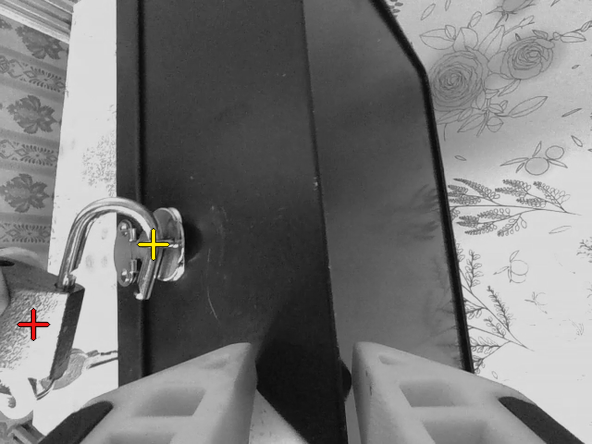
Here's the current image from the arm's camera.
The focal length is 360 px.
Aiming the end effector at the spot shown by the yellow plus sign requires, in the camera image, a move up.
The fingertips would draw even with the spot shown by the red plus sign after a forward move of 0.4 inches.
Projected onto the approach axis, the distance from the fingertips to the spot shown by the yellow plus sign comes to 0.9 inches.
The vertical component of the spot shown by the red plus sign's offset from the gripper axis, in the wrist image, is 0.1 inches up.
